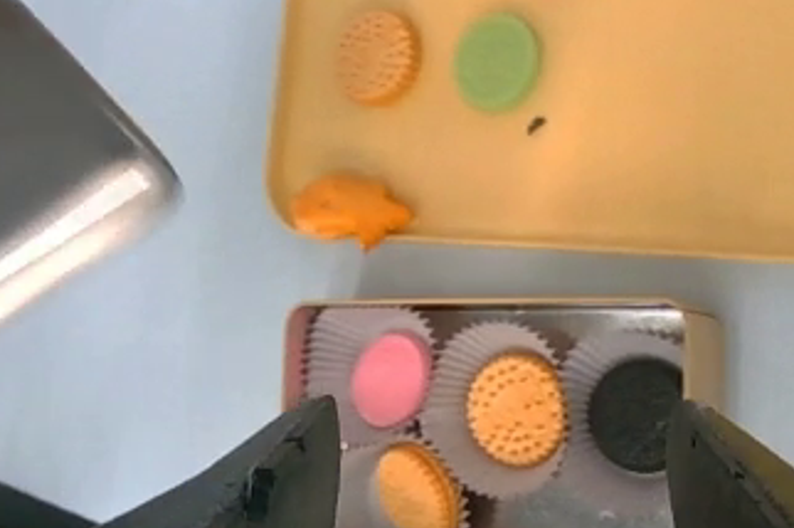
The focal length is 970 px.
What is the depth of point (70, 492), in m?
0.57
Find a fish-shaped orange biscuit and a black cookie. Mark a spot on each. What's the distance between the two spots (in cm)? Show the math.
Fish-shaped orange biscuit: pixel (341, 203), depth ≈ 46.1 cm
Black cookie: pixel (632, 403), depth ≈ 39.4 cm
Offset across the image ≈ 15.7 cm
Depth offset = 46.1 − 39.4 = 6.7 cm
Distance = √(offset across the image² + depth offset²) = √(15.7² + 6.7²) = 17.1 cm
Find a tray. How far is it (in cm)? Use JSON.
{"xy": [721, 1], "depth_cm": 40.5}
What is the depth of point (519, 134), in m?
0.44
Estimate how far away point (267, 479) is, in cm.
11.0
